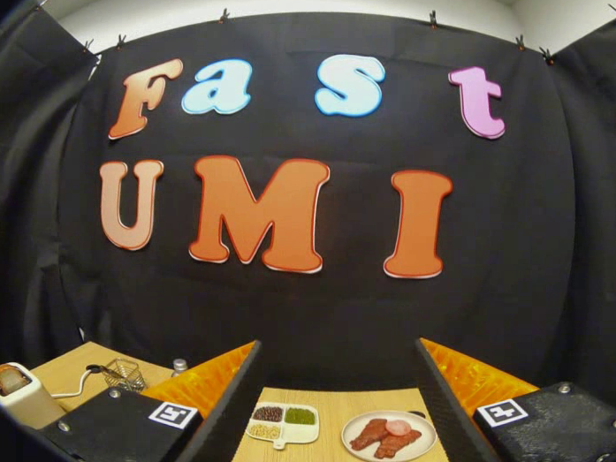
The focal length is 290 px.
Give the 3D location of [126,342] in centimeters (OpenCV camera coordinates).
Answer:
(-68.3, 46.5, 84.0)

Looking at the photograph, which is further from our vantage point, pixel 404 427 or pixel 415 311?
pixel 415 311

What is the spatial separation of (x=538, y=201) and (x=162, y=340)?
120.1 centimetres

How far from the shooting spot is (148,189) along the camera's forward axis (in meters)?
0.723

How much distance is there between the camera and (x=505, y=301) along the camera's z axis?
61.5 cm

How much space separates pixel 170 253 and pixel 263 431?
55.2 centimetres

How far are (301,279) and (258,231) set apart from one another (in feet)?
0.534

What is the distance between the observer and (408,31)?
64.9 cm

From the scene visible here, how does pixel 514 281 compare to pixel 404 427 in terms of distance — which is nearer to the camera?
pixel 404 427

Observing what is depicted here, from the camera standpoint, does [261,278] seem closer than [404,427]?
No

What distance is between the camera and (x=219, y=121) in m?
0.688

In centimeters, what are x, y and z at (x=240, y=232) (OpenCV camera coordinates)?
(-16.0, 0.5, 67.7)

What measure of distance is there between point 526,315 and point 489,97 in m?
0.724

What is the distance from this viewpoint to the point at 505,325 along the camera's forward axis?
0.616 meters

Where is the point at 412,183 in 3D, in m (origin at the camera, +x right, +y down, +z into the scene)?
(0.240, -0.128, 0.634)

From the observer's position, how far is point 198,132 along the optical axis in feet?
2.282

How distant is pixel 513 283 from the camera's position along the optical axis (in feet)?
2.007

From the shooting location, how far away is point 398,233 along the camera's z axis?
2.110 ft

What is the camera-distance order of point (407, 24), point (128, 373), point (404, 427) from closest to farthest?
point (404, 427)
point (128, 373)
point (407, 24)

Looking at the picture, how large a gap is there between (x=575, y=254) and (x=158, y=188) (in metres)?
1.237

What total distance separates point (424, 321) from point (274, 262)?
1.325 ft

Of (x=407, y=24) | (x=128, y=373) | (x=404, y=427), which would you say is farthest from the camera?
(x=407, y=24)

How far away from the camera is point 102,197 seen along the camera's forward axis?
0.768m
